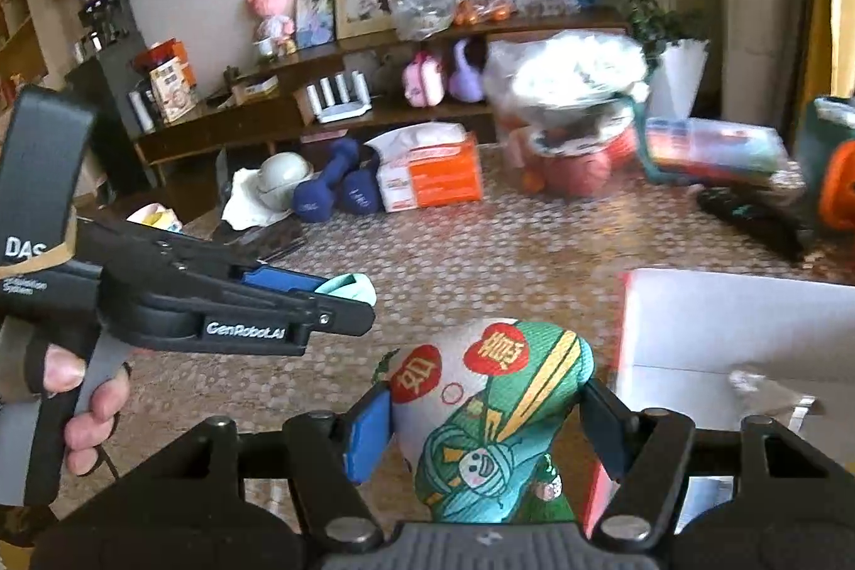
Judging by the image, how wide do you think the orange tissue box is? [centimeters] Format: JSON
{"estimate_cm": 13.5}
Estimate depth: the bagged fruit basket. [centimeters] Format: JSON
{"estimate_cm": 50.0}
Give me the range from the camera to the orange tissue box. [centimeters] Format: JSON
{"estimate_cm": 59.8}
